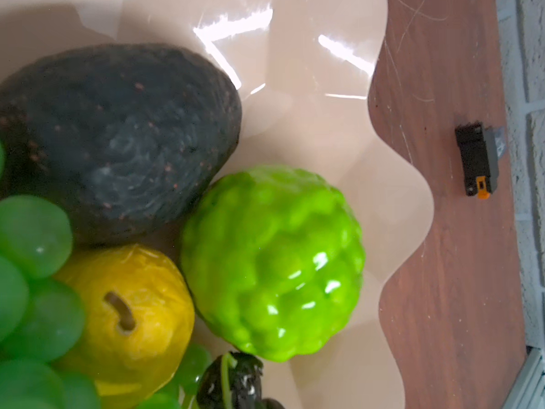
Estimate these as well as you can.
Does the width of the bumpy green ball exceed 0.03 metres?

Yes.

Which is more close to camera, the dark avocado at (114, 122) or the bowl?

The dark avocado.

